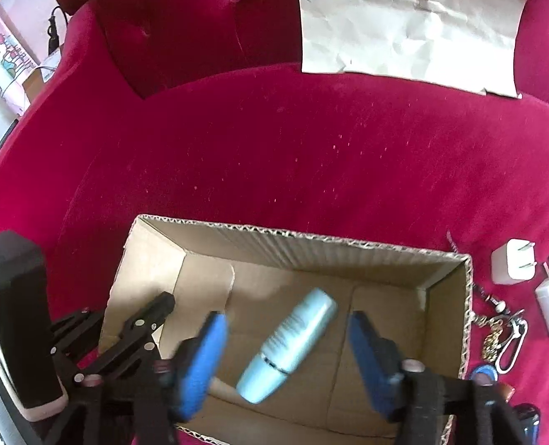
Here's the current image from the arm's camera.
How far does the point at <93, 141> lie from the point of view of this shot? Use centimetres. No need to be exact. Around 38 centimetres
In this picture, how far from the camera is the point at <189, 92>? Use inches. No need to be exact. Around 14 inches
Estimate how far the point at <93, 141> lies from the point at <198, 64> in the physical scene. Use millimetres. Around 237 millimetres
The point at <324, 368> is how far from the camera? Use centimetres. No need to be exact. Around 14 centimetres
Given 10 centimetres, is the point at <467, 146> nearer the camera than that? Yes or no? No
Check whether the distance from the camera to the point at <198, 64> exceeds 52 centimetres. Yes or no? No
